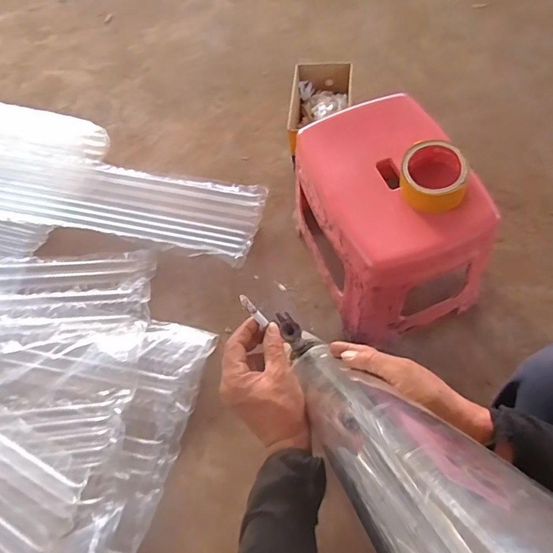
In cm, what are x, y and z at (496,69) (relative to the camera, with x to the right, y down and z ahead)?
(54.8, -51.3, 102.3)

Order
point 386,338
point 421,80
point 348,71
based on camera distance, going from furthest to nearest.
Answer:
point 421,80, point 348,71, point 386,338

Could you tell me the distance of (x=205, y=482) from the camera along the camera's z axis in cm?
72.2

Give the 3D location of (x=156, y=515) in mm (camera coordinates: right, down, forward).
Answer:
(-176, 359, 705)

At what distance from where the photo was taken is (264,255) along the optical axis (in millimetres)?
909

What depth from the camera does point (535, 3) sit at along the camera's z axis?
3.772 feet

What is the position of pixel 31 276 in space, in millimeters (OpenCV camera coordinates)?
(-485, -4, 935)

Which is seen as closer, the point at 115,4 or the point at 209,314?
the point at 209,314

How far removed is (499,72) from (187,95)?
804mm

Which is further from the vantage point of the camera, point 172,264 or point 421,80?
point 421,80

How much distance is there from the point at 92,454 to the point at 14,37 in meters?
1.340

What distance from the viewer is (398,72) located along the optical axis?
3.758 ft

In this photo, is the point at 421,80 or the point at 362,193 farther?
the point at 421,80

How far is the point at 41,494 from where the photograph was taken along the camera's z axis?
0.688m

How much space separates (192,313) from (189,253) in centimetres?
11.8

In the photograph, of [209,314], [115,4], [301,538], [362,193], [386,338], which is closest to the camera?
[301,538]

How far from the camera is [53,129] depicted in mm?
1070

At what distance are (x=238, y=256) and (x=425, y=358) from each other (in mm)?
405

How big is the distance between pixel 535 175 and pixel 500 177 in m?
0.079

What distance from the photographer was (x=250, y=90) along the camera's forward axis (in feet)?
3.822

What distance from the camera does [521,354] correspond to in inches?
29.56

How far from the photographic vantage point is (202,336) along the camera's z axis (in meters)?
0.823

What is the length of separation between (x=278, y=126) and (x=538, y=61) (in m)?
0.669
